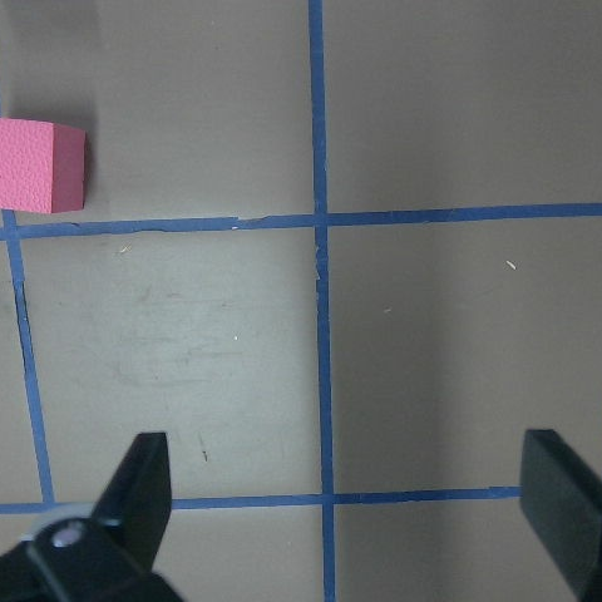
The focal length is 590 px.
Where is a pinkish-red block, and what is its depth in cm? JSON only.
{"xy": [21, 161], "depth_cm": 38.3}
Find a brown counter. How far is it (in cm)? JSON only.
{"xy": [468, 364], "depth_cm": 47.7}
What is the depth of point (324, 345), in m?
0.473
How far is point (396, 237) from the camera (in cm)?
45.4
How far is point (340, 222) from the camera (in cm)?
45.2
